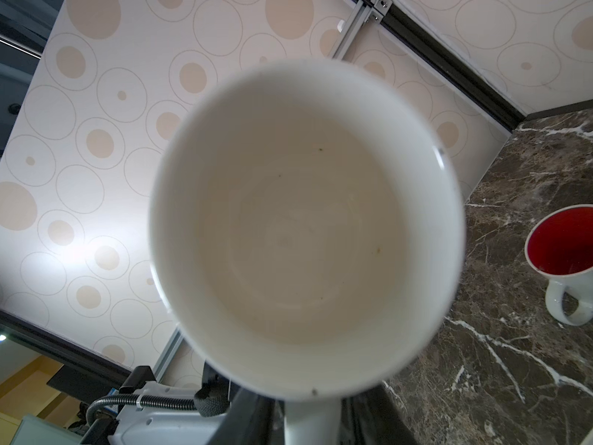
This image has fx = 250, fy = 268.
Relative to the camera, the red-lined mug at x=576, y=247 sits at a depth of 31 centimeters.
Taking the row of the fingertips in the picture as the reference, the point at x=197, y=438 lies below it.
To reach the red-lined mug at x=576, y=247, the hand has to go right.
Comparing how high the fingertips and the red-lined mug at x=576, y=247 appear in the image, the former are lower.
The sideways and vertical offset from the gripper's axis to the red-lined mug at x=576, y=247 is 33 centimeters to the right and 8 centimeters down.
